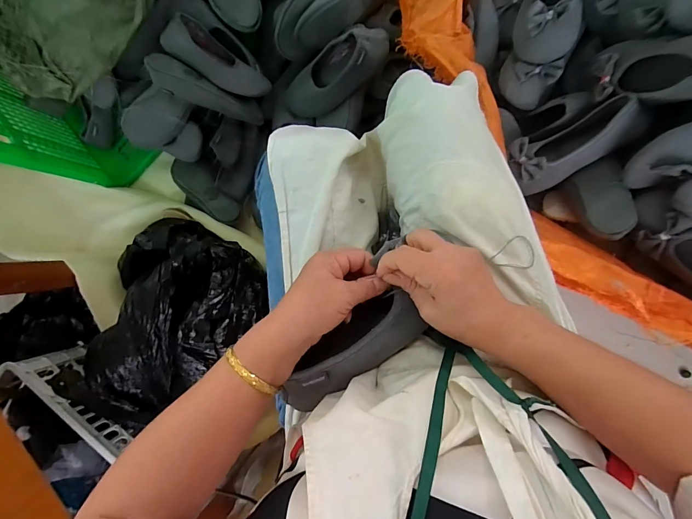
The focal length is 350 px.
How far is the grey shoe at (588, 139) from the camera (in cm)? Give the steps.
Edges: (513, 172), (650, 113)
True span parallel to the image plane: about 24.2 cm
Span in pixels = sqrt((650 - 513)^2 + (172 - 113)^2) = 149 px
Depth = focal length * true span / span in pixels = 350 * 24.2 / 149 = 56.8 cm
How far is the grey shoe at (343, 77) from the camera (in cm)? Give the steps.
Edges: (295, 115), (382, 29)
True span parallel to the image plane: about 24.5 cm
Span in pixels = sqrt((382 - 295)^2 + (115 - 29)^2) = 122 px
Depth = focal length * true span / span in pixels = 350 * 24.5 / 122 = 70.3 cm
